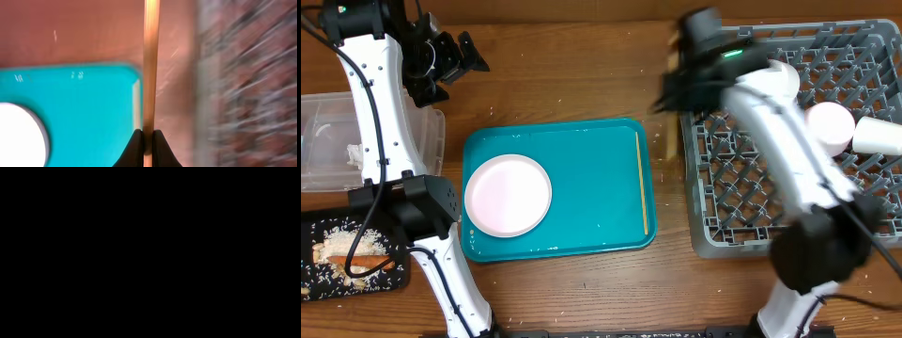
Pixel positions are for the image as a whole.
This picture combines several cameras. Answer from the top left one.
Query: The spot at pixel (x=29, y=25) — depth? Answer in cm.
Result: 33.0
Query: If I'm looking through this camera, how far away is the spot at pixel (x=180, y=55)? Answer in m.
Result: 0.261
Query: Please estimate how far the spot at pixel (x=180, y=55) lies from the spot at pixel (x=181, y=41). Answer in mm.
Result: 25
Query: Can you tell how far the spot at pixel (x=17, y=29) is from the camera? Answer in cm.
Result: 33.9
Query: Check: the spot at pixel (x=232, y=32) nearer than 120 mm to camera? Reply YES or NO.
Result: NO
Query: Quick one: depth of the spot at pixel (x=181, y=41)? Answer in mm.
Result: 258
